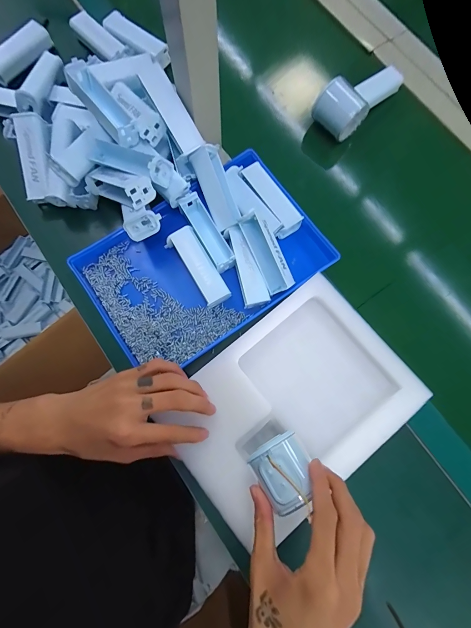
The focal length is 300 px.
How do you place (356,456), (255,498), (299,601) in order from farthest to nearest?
(356,456) → (255,498) → (299,601)

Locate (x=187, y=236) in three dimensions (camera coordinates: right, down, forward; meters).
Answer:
(-0.059, -0.095, 0.373)

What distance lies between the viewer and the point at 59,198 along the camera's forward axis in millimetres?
380

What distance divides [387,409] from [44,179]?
19.58 inches

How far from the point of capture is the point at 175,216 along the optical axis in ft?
1.340

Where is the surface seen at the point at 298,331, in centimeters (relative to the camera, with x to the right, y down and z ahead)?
(7.6, 2.1, 36.3)

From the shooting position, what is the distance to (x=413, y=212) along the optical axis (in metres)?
0.804

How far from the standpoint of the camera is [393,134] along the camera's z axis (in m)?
0.696

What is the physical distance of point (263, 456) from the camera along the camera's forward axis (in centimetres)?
28.7

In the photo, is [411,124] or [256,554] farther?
[411,124]

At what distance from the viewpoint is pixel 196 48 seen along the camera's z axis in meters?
0.303

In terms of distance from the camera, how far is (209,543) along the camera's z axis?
0.451 m

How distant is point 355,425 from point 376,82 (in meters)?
0.475

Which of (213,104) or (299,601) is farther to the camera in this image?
(213,104)

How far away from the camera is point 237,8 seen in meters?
0.709

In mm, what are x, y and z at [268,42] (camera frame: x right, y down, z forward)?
(88, -738, 824)

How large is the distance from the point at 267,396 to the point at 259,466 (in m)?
0.088

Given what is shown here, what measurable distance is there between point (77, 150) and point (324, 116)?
1.068ft

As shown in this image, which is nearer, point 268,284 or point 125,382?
point 125,382

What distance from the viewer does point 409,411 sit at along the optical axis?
333mm

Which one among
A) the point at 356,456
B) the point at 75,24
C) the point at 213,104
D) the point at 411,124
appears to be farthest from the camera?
the point at 411,124

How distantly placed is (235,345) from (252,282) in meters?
0.080
